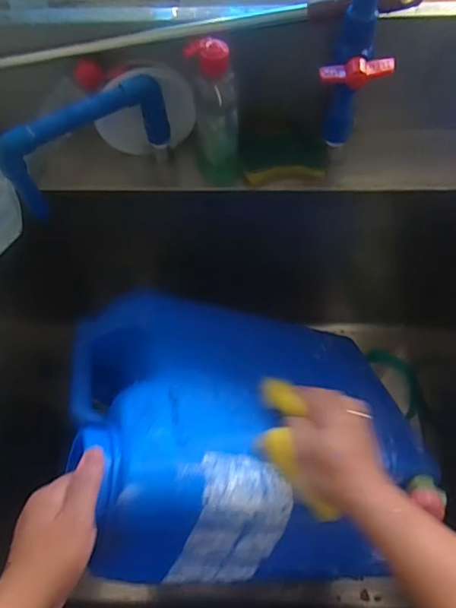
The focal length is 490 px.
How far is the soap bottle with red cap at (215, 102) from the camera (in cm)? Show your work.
Opposite edges: (205, 37), (225, 186)
Real span ~ 16.1 cm
Span in the image = sqrt((225 - 205)**2 + (186 - 37)**2) = 150 px
Distance from the camera = focal length * real span / span in the image = 490 * 16.1 / 150 = 52.6 cm
